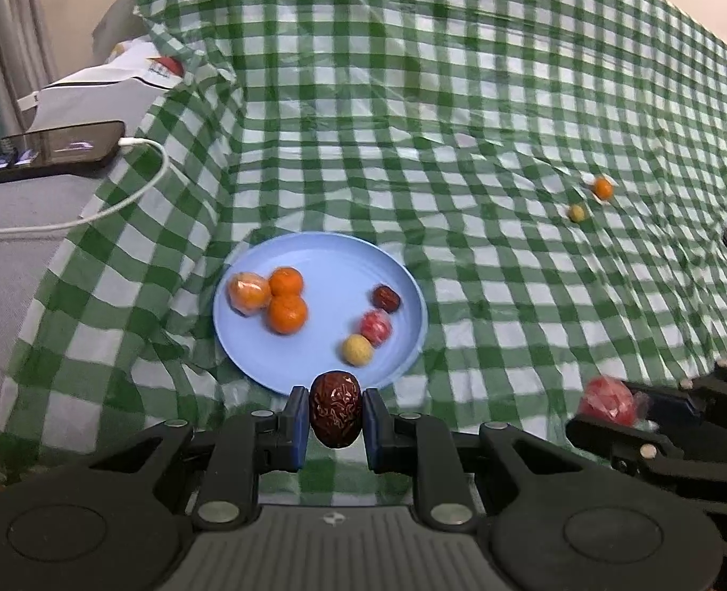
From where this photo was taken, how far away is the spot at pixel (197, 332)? 0.348 m
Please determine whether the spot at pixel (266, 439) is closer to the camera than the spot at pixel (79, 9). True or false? true
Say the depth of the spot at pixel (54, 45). 0.598 m
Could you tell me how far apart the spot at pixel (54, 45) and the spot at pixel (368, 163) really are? 0.862 m
